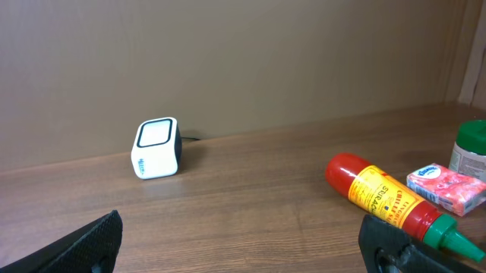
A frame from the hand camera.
(1) left or right for the bottle at pixel 360,181
Return JSON.
Solution: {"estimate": "right"}
(2) distance from fingertips to the green cap at pixel 471,136, in millimetres? No need to be exact. Return JSON.
Solution: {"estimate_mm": 382}
(3) how far do the fingers have to go forward to get to the bottle at pixel 360,181
I need it in millimetres. No need to be exact. Return JSON.
Solution: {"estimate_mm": 198}
